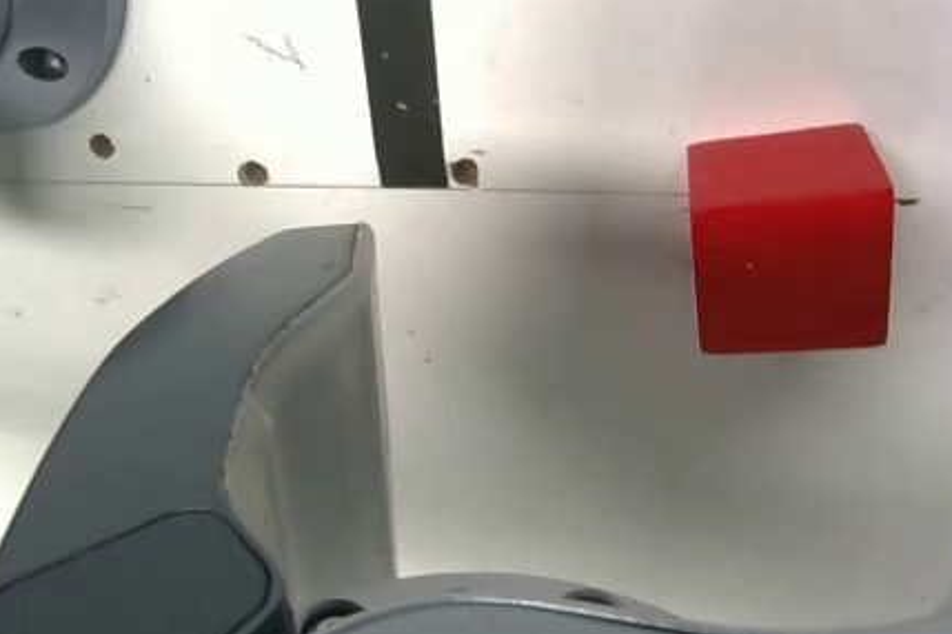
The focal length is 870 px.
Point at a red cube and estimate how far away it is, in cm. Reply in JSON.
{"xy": [793, 207], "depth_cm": 18.2}
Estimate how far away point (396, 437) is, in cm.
30.4
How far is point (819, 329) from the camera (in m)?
0.194
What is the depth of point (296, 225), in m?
0.268
